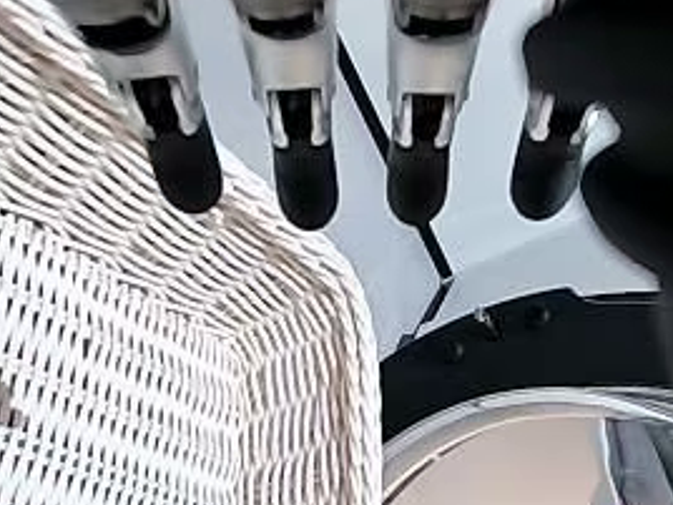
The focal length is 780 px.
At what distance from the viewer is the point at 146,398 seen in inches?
12.64

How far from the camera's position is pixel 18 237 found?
29.7 cm

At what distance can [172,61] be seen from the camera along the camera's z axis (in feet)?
0.445

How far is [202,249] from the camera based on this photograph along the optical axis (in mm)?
337

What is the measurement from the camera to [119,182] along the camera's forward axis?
0.303 m

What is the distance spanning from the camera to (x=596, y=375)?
453 mm

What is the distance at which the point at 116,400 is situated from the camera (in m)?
0.310

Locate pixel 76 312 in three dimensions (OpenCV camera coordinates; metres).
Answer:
(-0.102, 0.024, 0.308)

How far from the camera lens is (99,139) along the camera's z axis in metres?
0.286

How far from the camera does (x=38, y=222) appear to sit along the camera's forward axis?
0.998 feet

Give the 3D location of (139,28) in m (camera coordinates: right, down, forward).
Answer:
(-0.028, -0.030, 0.119)

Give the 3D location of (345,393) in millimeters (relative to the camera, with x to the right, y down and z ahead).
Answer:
(4, 63, 351)
